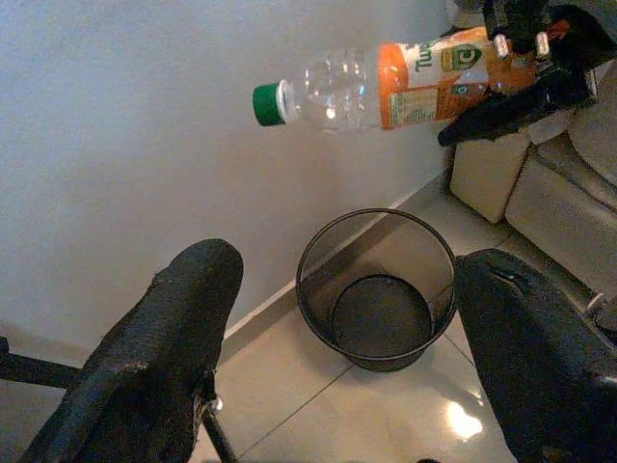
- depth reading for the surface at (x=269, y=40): 41.1 cm
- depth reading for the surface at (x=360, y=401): 79.5 cm
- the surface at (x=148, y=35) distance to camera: 33.8 cm
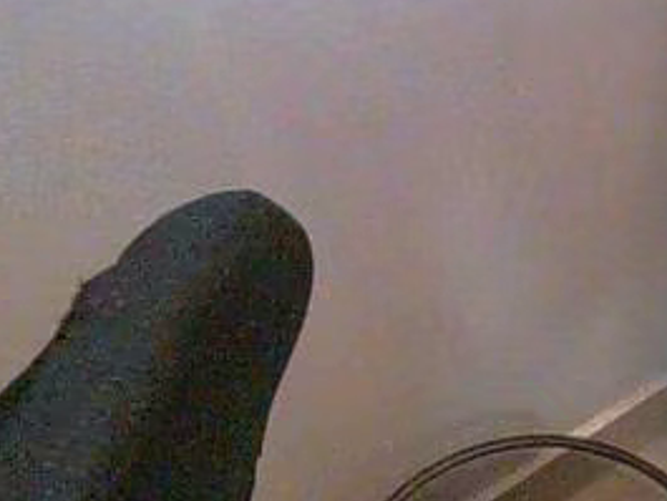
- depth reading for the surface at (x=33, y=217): 39.2 cm
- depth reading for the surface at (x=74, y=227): 40.3 cm
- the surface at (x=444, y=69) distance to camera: 43.9 cm
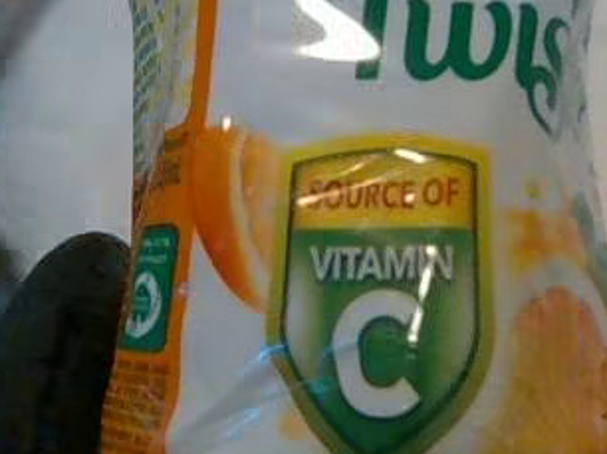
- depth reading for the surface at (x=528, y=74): 6.4 cm
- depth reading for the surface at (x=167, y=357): 6.3 cm
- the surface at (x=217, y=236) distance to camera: 6.3 cm
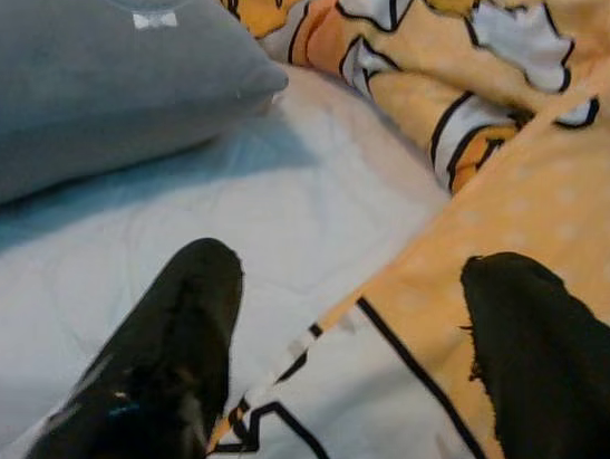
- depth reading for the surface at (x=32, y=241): 32.4 cm
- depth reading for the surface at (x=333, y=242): 30.8 cm
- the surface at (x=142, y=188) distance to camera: 35.0 cm
